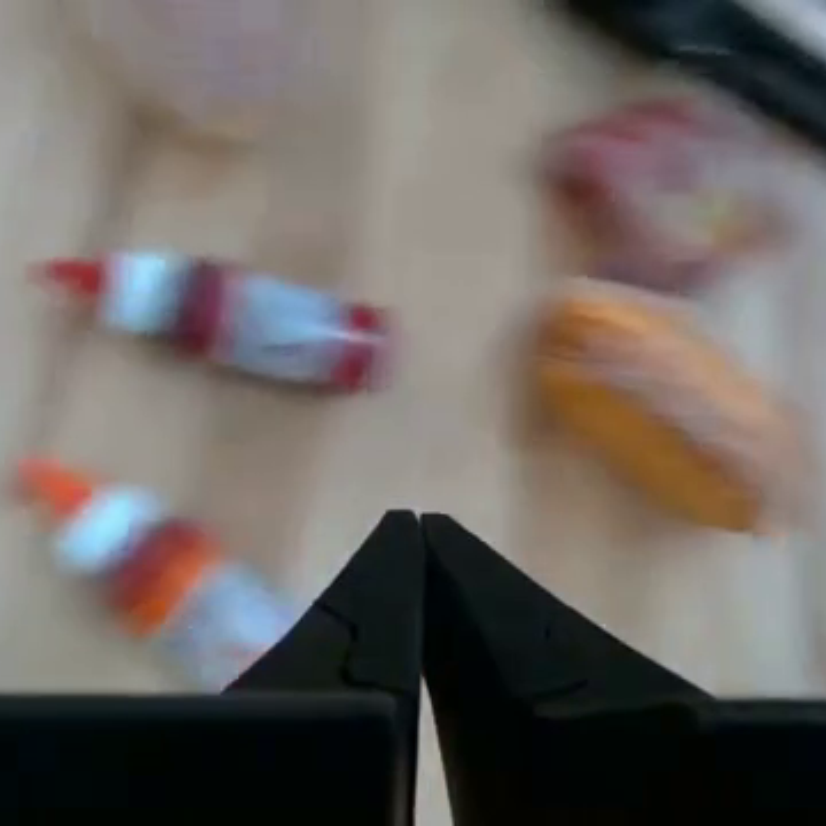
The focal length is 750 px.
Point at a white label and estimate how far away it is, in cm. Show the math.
Pixel: (235, 620)
Opposite edges: (182, 669), (265, 586)
Size in the image = √((265 - 182)² + (669 - 586)²) = 117 px
Real size ≈ 3.6 cm
Depth = focal length · real size / size in the image = 750 · 3.6 / 117 = 23.1 cm
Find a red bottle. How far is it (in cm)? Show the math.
Pixel: (244, 320)
Opposite edges: (50, 262), (384, 361)
Size in the image = √((384 - 50)² + (361 - 262)²) = 348 px
Real size ≈ 11.9 cm
Depth = focal length · real size / size in the image = 750 · 11.9 / 348 = 25.6 cm
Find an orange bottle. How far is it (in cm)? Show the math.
Pixel: (182, 595)
Opposite edges: (108, 603), (180, 520)
Size in the image = √((180 - 108)² + (603 - 520)²) = 110 px
Real size ≈ 3.4 cm
Depth = focal length · real size / size in the image = 750 · 3.4 / 110 = 23.2 cm
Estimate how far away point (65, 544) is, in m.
0.24
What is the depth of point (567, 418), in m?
0.33
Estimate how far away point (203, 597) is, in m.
0.23
